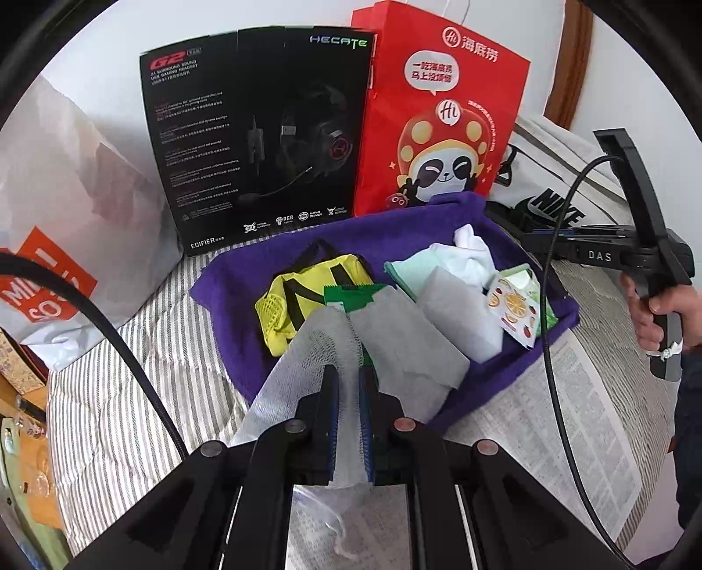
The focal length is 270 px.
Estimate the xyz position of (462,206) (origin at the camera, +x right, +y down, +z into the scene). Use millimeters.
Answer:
(150, -127, 311)

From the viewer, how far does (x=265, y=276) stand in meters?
0.235

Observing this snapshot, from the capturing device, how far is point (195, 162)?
0.193m

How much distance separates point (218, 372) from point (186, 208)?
163 mm

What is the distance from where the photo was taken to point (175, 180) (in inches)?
7.69

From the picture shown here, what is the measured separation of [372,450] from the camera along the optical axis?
70mm

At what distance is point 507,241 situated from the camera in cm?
28.7

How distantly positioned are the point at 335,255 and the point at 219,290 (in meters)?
0.105

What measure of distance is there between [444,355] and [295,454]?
15.0 cm

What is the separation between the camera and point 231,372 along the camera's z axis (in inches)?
6.43

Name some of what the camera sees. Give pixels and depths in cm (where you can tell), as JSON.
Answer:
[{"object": "white mesh net", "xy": [302, 355]}, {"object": "purple towel", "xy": [245, 285], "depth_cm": 22.7}, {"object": "white Miniso bag", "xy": [56, 228]}, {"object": "striped bedding", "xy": [131, 395], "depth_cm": 17.1}, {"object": "fruit-print wipes pack", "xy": [513, 303], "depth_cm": 22.0}, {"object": "red panda bag", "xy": [439, 114], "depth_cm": 23.6}]

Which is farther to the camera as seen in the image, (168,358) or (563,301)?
(563,301)

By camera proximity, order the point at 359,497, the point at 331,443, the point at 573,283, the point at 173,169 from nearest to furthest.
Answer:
the point at 331,443 < the point at 359,497 < the point at 173,169 < the point at 573,283

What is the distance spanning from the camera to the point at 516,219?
13.74 inches

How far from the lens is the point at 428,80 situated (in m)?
0.200

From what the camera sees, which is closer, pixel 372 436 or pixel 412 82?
pixel 372 436

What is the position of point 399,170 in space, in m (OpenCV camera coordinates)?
(0.061, -0.154, 0.280)

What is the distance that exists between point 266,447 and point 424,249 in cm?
27.5
